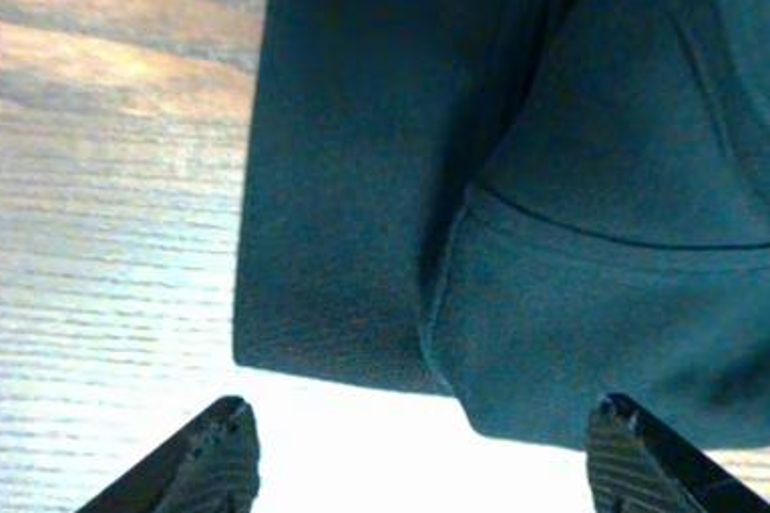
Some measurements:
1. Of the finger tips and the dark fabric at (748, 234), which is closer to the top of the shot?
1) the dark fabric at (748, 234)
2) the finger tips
1
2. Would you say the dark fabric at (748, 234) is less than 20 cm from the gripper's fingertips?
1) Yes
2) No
1
